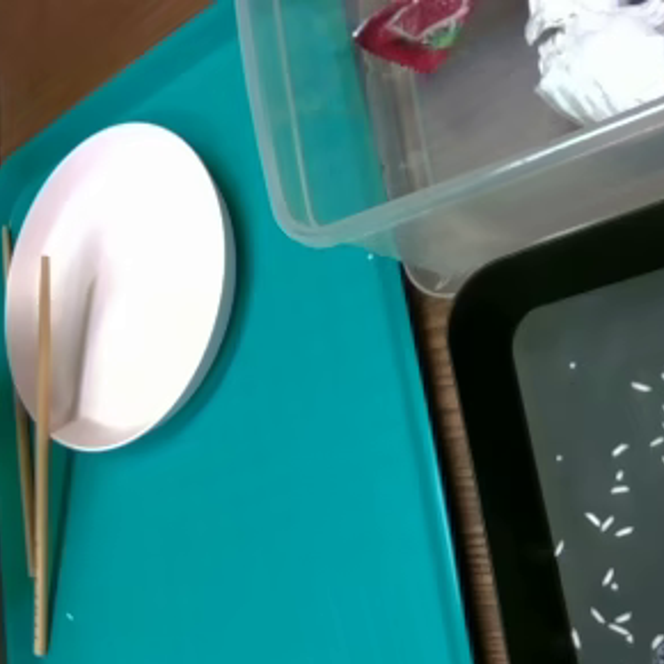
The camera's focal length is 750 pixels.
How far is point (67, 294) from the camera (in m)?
0.459
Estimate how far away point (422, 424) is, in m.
0.308
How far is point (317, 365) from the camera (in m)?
0.354
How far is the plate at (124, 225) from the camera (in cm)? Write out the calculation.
Physical span ≈ 18.5 cm
Edges: (74, 448), (165, 131)
Span in pixels = √((165 − 74)² + (448 − 131)²) = 330 px
Distance = focal length × physical span / span in pixels = 750 × 18.5 / 330 = 42.0 cm
